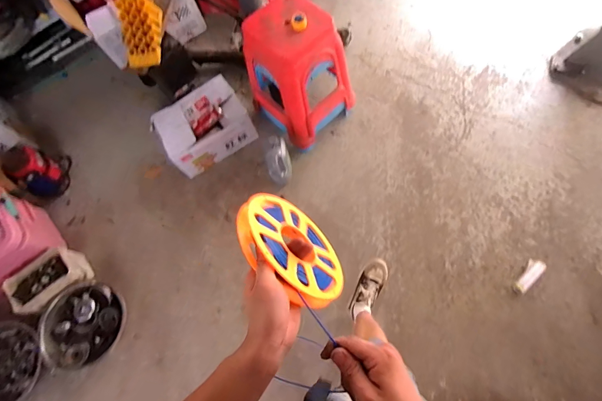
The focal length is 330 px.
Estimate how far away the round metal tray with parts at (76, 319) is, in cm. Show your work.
Edges: (81, 281), (81, 368)
Real size ≈ 36.1 cm
Size in the image = 368 − 281 = 87 px
Distance = focal length × real size ÷ size in the image = 330 × 36.1 ÷ 87 = 136.9 cm
